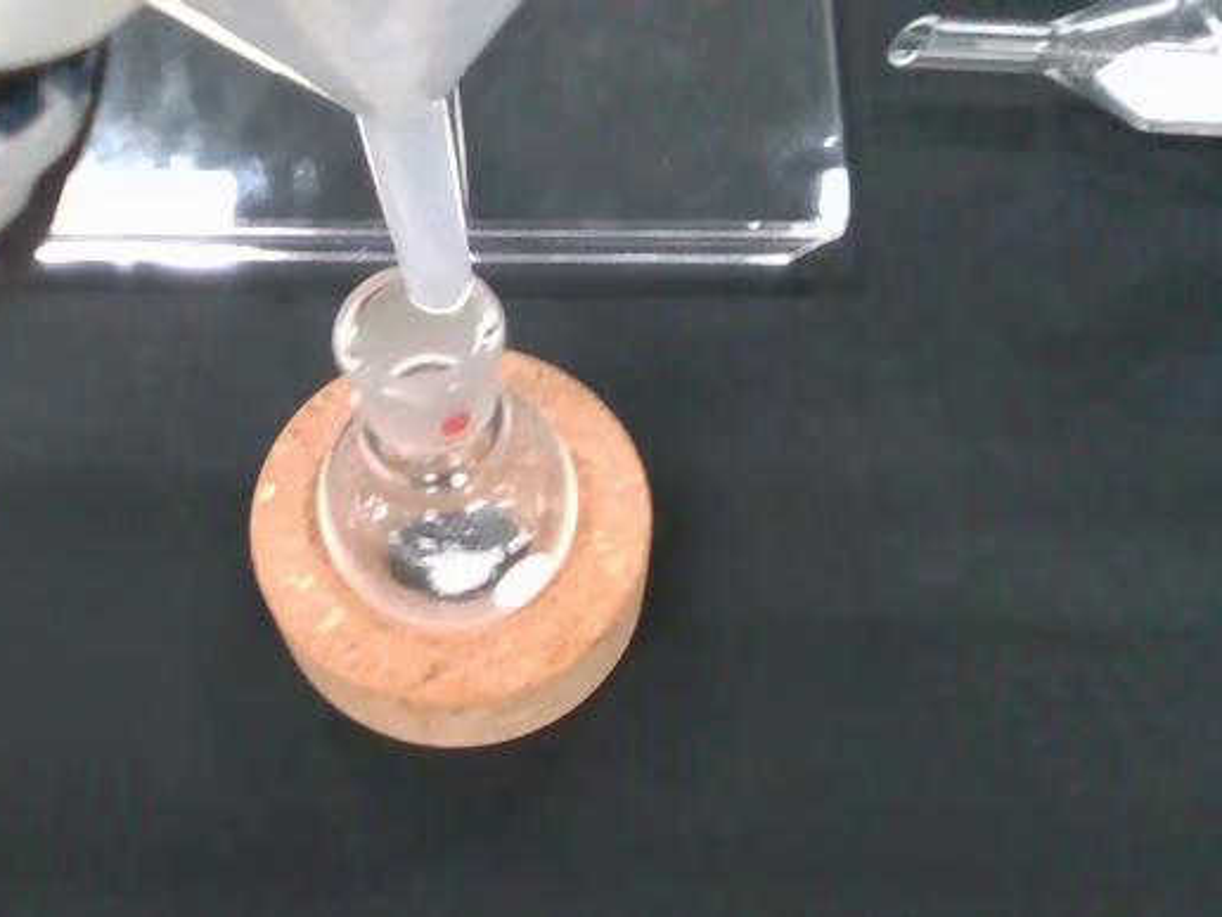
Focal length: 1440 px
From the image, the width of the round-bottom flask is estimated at 0.045 metres.
